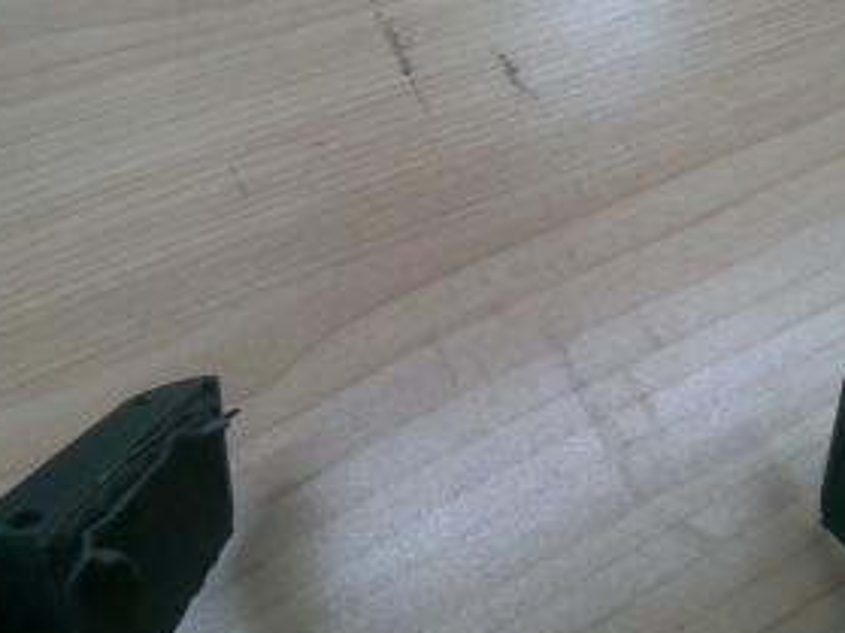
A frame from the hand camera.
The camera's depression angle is 61°.
